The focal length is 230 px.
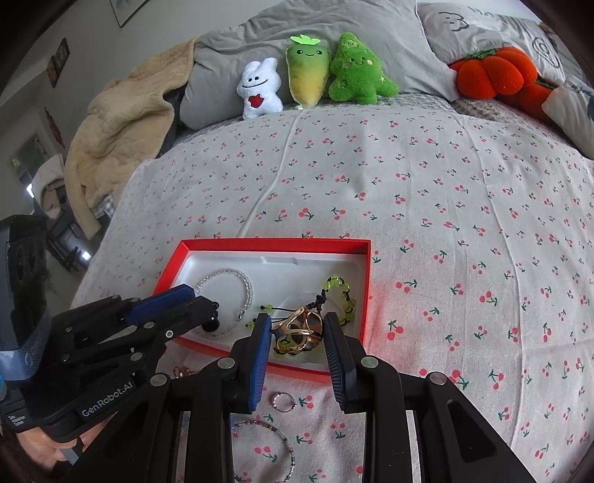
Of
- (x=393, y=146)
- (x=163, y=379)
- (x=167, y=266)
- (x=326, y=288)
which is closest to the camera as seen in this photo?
(x=163, y=379)

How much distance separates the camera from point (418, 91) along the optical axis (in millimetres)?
438

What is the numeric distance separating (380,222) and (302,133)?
0.224 meters

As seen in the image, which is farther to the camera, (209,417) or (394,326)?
(394,326)

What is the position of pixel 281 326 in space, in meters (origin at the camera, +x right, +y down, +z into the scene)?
(-0.010, 0.038, 0.129)

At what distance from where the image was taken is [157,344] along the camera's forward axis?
0.329 feet

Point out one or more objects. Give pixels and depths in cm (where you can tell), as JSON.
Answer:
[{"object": "small ring", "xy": [283, 401]}, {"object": "beige blanket", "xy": [118, 126]}, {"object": "thin bead bracelet", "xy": [267, 446]}, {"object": "gold hair clip", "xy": [299, 328], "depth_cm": 12.9}]

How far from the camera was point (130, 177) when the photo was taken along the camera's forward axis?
22.17 inches

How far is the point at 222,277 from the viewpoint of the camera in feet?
0.630

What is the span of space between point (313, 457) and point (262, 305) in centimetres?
12.2

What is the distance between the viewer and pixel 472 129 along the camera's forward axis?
0.246m

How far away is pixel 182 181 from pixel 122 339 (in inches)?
15.79

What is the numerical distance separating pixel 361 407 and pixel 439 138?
34.9 centimetres

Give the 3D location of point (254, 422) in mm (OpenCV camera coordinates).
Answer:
(-33, 123, 142)

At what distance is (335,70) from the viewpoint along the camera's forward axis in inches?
15.46

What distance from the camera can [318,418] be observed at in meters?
0.136

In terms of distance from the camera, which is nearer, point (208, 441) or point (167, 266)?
point (208, 441)

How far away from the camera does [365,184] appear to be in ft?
0.829
